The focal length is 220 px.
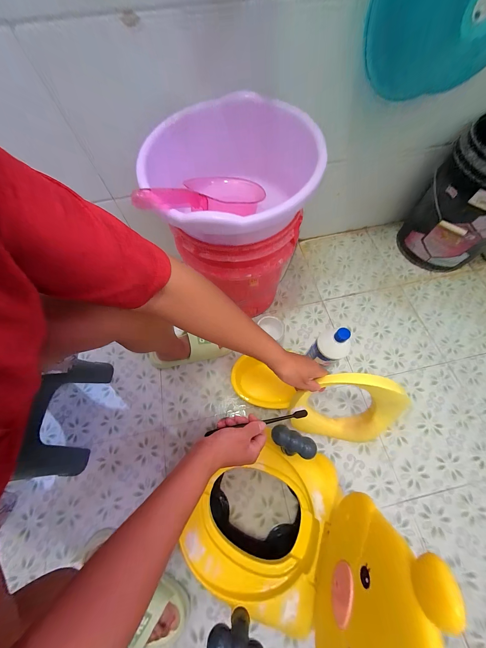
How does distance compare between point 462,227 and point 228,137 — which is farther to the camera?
point 462,227

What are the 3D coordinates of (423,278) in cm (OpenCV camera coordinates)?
(68.4, -17.1, 83.6)

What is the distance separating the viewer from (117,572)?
205 millimetres

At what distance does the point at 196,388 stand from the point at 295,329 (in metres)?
0.382

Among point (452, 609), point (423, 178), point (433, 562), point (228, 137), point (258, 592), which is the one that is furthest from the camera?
point (423, 178)

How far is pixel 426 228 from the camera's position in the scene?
2.541 ft

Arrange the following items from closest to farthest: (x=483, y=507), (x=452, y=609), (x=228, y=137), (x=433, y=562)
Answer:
(x=452, y=609), (x=433, y=562), (x=228, y=137), (x=483, y=507)

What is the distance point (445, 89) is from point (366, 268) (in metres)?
0.496

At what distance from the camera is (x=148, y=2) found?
1.170ft

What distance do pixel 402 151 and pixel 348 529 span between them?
0.977 meters

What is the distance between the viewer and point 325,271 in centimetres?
85.8

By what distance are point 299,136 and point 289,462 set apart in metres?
0.704

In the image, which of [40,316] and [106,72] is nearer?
[40,316]

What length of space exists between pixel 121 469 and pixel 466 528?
2.943ft

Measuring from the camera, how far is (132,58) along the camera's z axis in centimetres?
47.1

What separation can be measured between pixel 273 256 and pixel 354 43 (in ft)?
1.893

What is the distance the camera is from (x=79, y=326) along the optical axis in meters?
0.289

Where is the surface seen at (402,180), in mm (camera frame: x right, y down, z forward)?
(550, -496, 760)

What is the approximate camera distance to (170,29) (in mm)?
422

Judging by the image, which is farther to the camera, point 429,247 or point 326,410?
point 429,247

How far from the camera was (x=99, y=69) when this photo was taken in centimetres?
49.7

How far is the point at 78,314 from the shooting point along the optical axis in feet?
0.909

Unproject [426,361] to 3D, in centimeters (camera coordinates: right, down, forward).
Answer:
(59.1, 12.0, 71.0)
